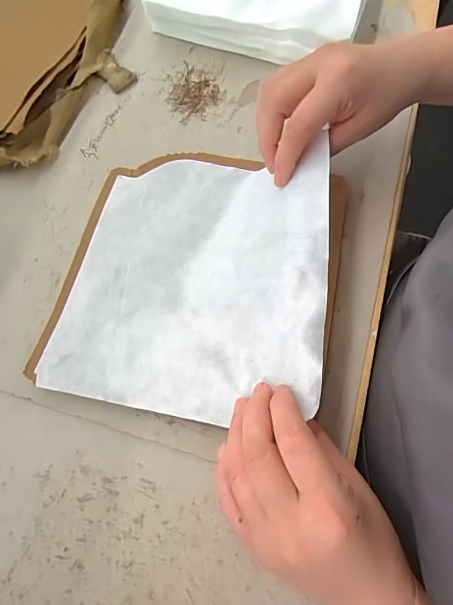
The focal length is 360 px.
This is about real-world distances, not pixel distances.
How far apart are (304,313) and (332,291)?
0.217 ft

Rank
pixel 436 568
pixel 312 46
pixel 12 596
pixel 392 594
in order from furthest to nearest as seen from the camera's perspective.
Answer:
1. pixel 312 46
2. pixel 12 596
3. pixel 392 594
4. pixel 436 568

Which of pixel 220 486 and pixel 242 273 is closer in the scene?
pixel 220 486

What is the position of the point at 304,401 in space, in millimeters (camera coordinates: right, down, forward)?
(50, 63, 228)

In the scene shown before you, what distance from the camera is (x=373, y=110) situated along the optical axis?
26.2 cm

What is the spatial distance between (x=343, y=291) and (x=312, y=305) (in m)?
0.069

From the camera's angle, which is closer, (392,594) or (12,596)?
(392,594)

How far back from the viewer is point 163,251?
12.21 inches

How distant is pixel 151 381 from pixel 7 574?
155 mm

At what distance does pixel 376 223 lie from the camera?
320 millimetres

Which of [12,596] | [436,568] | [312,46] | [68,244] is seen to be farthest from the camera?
[312,46]

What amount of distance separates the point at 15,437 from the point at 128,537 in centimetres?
11.0

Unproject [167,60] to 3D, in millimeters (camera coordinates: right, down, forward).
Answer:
(-63, -254, 375)

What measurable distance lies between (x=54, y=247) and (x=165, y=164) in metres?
0.126

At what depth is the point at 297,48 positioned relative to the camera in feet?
1.141

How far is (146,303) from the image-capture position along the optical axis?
0.964 ft

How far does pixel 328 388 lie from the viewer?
0.906 ft

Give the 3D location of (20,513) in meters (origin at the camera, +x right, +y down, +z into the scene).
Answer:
(-0.144, 0.148, 0.249)

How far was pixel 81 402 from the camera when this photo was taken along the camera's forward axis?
272mm

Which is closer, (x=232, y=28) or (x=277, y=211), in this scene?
(x=277, y=211)

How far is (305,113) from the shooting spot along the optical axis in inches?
9.70

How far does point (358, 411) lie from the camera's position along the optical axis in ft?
0.883

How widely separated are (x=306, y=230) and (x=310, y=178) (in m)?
0.042
